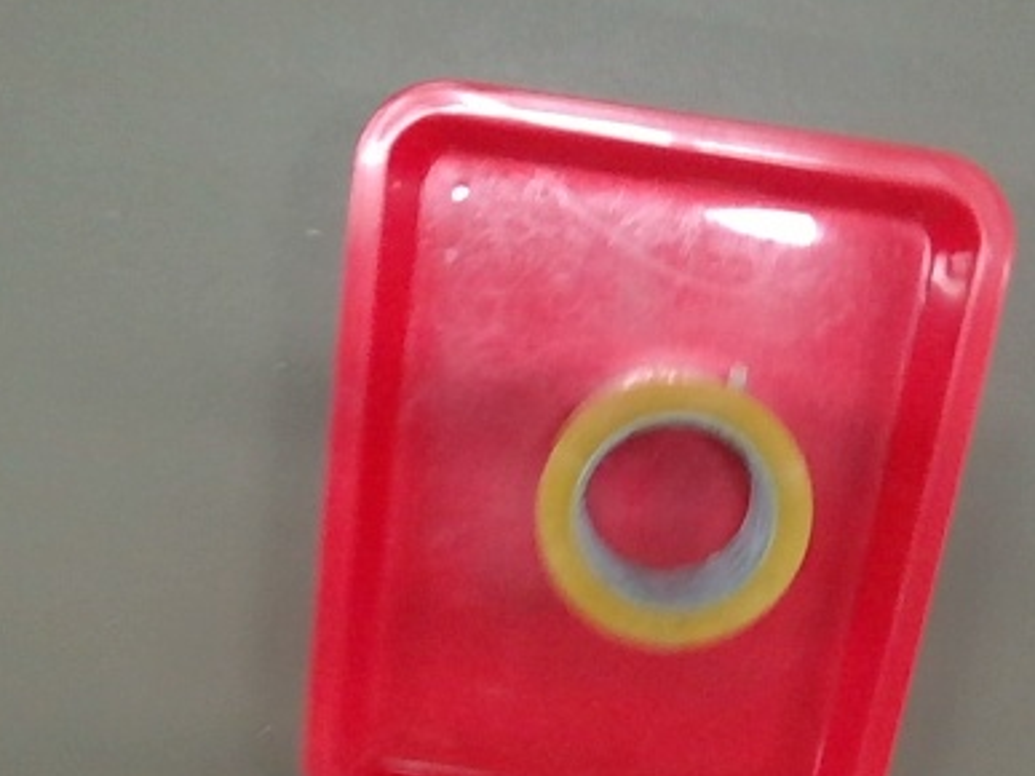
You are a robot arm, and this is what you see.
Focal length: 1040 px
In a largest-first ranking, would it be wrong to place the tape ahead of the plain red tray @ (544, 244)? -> yes
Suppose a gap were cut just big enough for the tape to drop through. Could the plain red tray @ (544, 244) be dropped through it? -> no
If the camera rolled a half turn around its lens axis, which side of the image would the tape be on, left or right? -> left
